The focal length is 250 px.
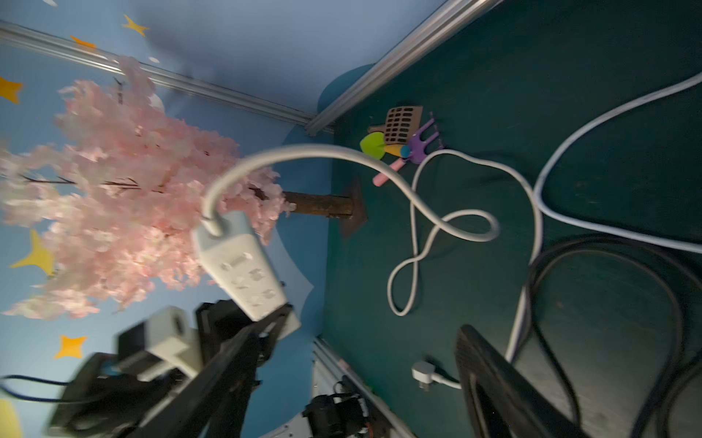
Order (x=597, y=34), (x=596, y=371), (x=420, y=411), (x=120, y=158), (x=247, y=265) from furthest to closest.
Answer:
(x=420, y=411) > (x=120, y=158) > (x=597, y=34) > (x=596, y=371) > (x=247, y=265)

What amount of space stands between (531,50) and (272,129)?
27.97 inches

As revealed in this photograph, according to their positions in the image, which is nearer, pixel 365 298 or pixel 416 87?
pixel 416 87

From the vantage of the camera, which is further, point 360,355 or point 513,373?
point 360,355

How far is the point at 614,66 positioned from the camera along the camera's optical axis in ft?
0.91

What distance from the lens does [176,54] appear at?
603mm

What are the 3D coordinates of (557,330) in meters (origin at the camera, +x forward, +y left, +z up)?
(0.301, -0.251, -0.144)

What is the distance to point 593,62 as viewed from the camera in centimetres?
29.3

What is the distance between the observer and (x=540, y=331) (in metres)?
0.32

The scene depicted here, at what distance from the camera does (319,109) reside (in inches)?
32.66

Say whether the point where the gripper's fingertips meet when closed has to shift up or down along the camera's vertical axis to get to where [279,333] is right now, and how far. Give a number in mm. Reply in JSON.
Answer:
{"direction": "down", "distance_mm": 84}

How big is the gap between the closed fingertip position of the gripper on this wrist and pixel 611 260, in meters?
0.33

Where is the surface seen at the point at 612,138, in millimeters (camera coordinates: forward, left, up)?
(273, -290, 68)

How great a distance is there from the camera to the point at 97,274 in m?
0.36

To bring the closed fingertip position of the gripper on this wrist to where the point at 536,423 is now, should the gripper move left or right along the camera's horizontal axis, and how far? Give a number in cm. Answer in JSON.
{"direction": "right", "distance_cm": 3.7}

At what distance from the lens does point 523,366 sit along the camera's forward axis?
0.33 meters

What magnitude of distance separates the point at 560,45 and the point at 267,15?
19.26 inches

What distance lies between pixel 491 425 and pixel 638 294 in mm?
306

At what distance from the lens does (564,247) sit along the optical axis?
11.81 inches

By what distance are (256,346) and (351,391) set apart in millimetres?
684

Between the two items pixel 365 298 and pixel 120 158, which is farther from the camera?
pixel 365 298

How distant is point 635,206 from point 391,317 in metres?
0.43

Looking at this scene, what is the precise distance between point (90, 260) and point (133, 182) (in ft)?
0.40

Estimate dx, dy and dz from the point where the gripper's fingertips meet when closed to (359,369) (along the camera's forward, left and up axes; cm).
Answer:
(54.5, -1.9, -35.0)

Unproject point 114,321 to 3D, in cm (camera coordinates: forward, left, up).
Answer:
(60.7, 58.7, -26.9)

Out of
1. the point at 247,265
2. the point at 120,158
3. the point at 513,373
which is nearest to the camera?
the point at 513,373

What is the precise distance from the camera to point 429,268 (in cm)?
47.3
